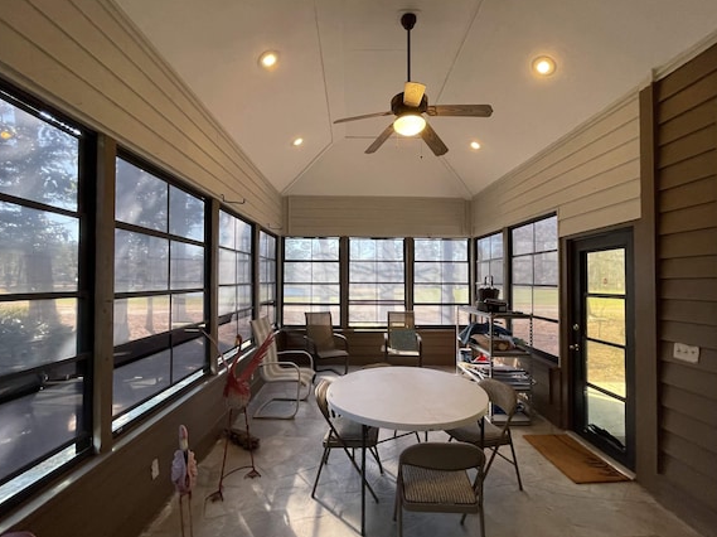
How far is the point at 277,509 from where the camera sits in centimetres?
222

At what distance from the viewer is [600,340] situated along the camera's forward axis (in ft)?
9.82

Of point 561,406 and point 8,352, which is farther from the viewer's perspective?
point 561,406

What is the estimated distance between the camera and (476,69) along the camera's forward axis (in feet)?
9.95

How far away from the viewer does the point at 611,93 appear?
2.65m

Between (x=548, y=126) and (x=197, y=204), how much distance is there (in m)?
3.32

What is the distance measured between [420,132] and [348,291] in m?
3.78

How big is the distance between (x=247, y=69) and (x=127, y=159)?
3.90ft

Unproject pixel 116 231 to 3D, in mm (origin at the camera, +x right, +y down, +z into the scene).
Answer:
(-1363, -209, 2006)

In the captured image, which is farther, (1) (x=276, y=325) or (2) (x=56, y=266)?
(1) (x=276, y=325)

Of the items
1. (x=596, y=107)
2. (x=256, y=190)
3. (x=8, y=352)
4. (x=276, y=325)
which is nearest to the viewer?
(x=8, y=352)

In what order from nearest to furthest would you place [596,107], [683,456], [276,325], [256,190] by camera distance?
[683,456] → [596,107] → [256,190] → [276,325]

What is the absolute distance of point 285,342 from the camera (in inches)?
229

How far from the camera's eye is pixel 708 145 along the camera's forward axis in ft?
6.58

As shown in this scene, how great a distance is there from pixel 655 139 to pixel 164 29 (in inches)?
126

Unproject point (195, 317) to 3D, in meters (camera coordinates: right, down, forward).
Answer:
(-1.37, 0.41, 2.98)

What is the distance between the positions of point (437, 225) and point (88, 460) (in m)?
5.26

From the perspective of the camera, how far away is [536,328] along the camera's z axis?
393 centimetres

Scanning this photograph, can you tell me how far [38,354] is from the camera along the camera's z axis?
1527mm

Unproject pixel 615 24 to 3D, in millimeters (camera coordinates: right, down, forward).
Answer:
(1631, -1545, 2220)

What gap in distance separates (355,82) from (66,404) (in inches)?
128

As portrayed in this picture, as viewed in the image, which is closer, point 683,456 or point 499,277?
point 683,456

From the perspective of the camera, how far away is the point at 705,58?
6.62ft
